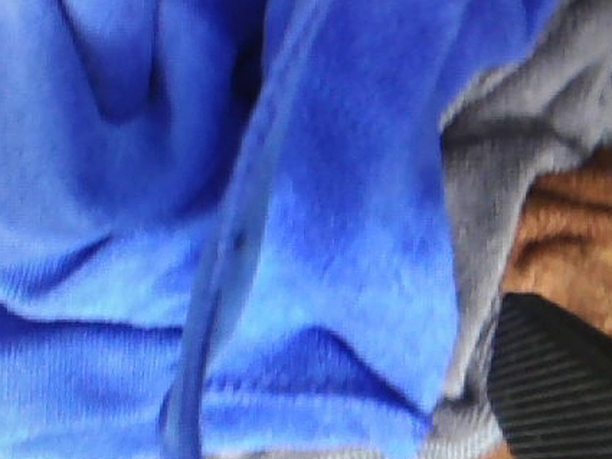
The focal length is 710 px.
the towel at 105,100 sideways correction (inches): left 0.9
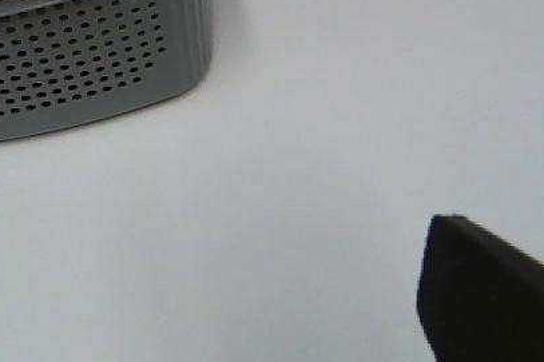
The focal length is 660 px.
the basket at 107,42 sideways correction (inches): left 1.5
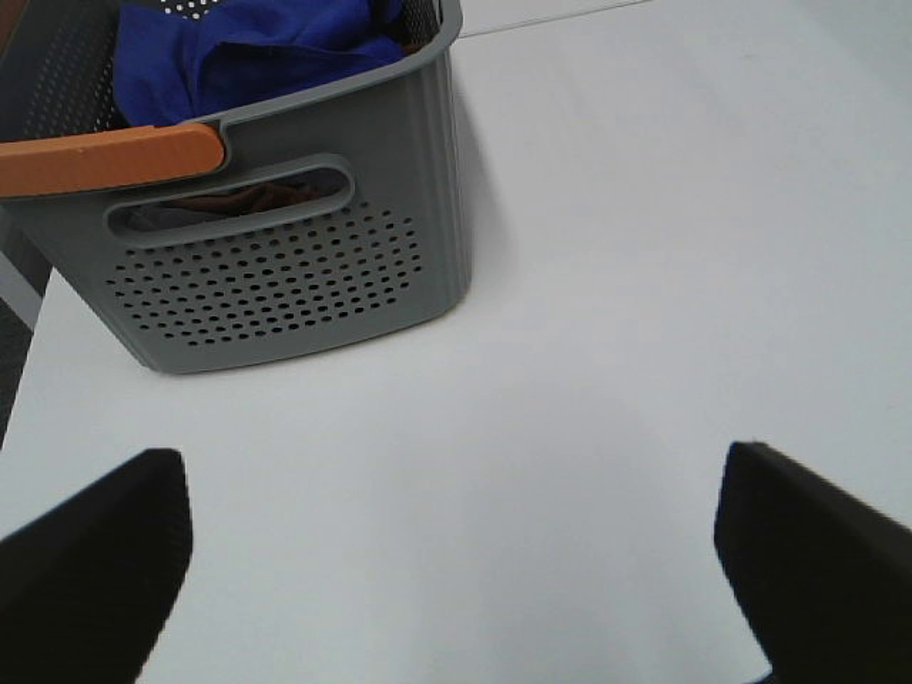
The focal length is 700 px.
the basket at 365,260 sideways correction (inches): left 1.8
